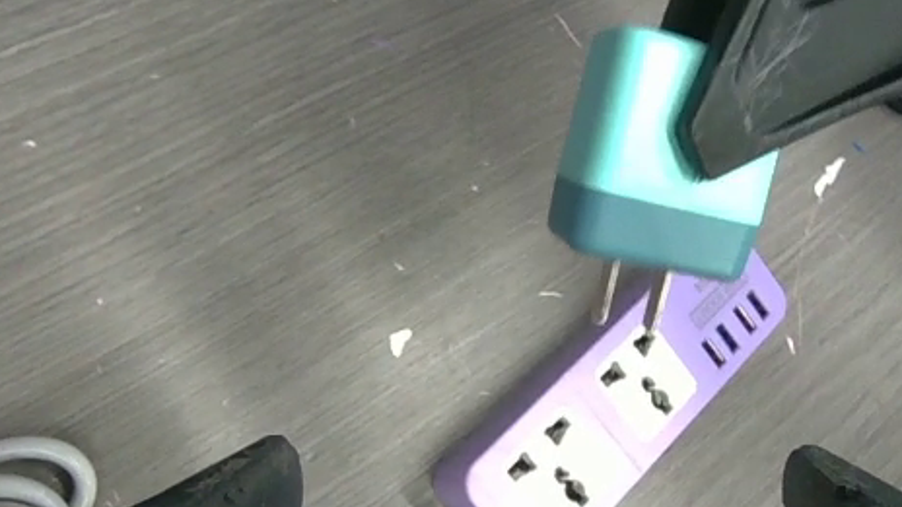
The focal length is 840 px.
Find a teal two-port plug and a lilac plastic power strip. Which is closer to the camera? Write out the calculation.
Teal two-port plug: at (648, 216), depth: about 16.9 cm
Lilac plastic power strip: at (551, 461), depth: about 29.2 cm
Compare the depths: 16.9 < 29.2
Closer: teal two-port plug
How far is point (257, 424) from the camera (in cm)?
28.0
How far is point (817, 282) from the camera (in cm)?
39.8
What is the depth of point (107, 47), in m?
0.271
